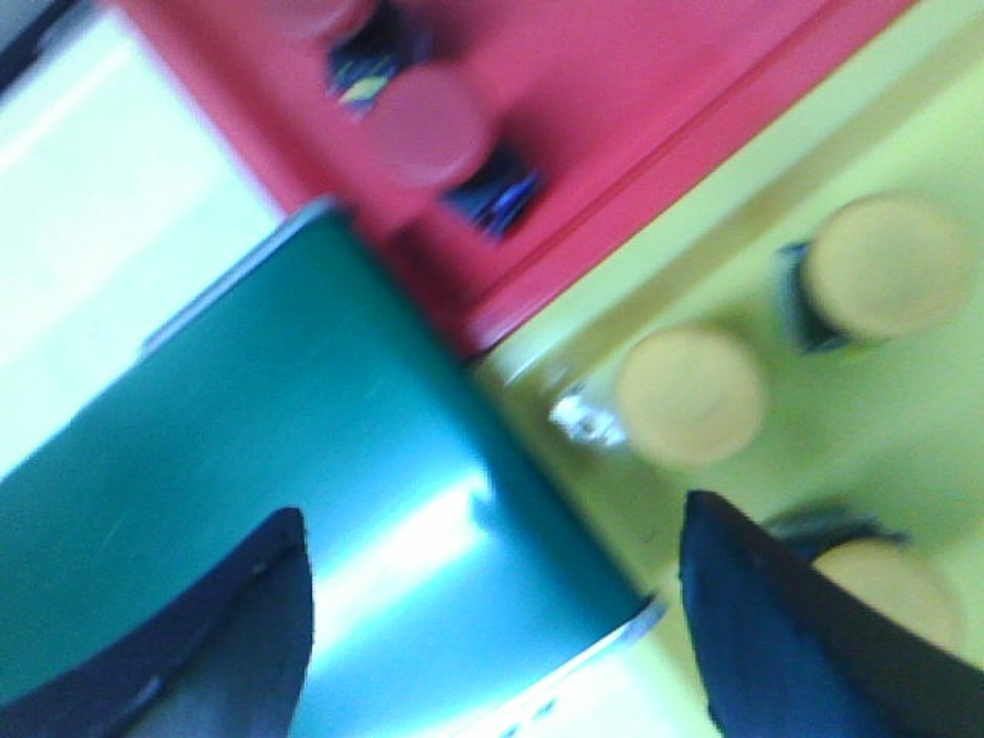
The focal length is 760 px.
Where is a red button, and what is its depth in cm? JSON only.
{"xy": [432, 131], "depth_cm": 21.7}
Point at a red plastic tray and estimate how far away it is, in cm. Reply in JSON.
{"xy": [623, 99], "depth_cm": 28.2}
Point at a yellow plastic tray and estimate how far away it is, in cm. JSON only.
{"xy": [872, 429], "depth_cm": 25.8}
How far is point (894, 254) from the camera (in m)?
0.19
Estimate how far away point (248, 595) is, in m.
0.09
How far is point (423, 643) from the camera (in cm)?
21.5
